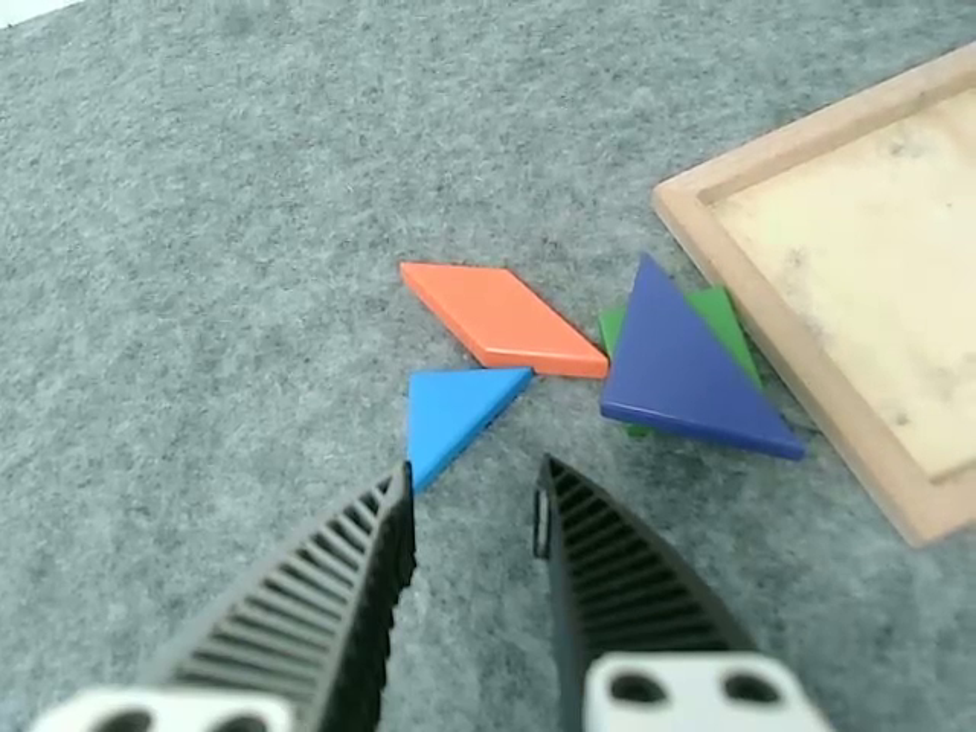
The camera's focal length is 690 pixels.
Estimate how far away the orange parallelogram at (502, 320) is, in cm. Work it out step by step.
True size ≈ 2.6 cm
Edge pixels: (473, 356), (529, 288)
Size in the image = √((529 − 473)² + (356 − 288)²) = 88 px
Depth = focal length × true size ÷ size in the image = 690 × 2.6 ÷ 88 = 20.4 cm
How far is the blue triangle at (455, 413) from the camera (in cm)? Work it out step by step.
True size ≈ 2.5 cm
Edge pixels: (414, 372), (478, 436)
Size in the image = √((478 − 414)² + (436 − 372)²) = 91 px
Depth = focal length × true size ÷ size in the image = 690 × 2.5 ÷ 91 = 19.0 cm
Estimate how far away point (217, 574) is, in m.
0.169
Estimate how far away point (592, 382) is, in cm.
18.2
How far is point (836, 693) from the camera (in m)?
0.143
